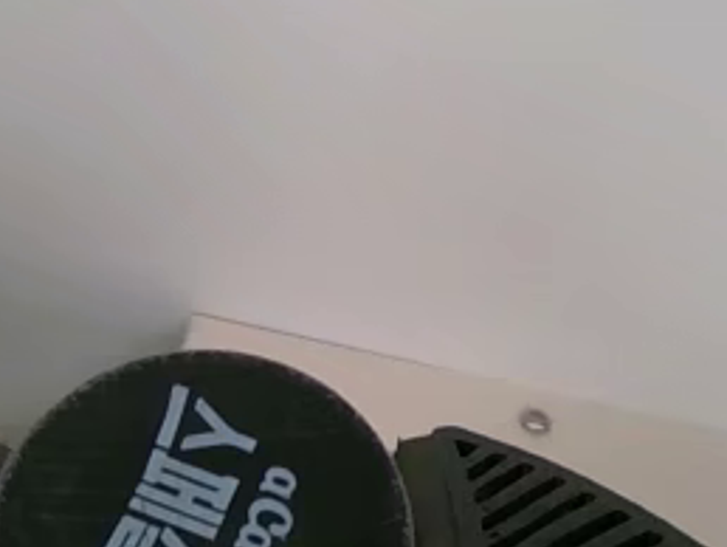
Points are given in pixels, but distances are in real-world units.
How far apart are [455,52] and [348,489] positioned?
0.32 m

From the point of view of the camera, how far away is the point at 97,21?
0.42 meters

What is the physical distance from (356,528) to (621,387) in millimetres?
445

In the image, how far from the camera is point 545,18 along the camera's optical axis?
393 millimetres

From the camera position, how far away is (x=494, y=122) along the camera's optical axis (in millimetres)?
426

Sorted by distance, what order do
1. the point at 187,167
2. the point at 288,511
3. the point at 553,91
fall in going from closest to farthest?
the point at 288,511 → the point at 553,91 → the point at 187,167

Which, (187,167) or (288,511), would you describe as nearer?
(288,511)

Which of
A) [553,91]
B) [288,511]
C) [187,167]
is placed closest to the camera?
[288,511]

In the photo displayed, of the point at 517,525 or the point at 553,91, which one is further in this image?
the point at 553,91

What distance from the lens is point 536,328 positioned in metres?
0.51

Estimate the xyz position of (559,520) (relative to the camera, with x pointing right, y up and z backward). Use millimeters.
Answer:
(18, -23, -103)

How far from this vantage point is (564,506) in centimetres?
10.6

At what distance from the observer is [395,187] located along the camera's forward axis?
1.493ft

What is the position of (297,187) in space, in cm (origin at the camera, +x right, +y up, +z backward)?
(-2.8, 3.5, -46.2)

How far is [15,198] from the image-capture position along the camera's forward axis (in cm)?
49.0

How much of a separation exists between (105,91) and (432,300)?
170mm

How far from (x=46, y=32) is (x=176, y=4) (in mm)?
56

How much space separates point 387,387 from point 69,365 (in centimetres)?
17.6

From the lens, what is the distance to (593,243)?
0.46 metres

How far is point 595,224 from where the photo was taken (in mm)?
456

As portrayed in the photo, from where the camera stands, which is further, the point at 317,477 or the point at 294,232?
the point at 294,232

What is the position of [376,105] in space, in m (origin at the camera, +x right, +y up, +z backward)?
(0.004, 0.063, -0.428)

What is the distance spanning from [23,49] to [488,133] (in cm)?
18.4
